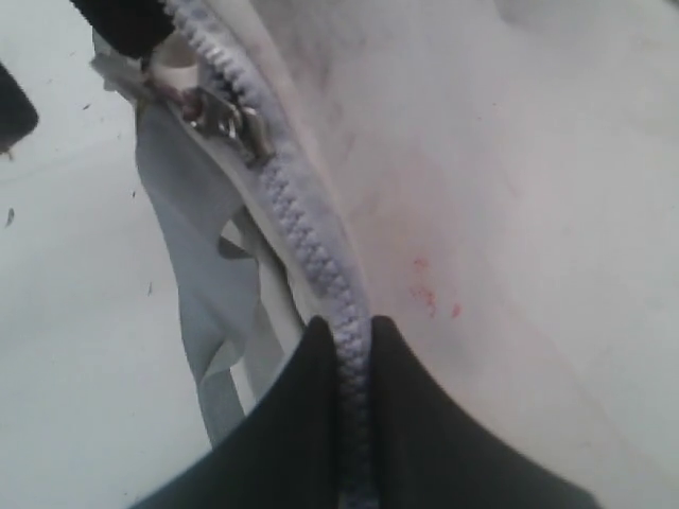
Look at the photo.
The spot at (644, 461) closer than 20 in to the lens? yep
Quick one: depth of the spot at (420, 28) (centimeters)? 31 cm
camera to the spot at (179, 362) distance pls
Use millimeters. 297 mm
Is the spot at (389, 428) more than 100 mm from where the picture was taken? nope
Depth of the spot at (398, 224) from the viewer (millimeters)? 291 mm
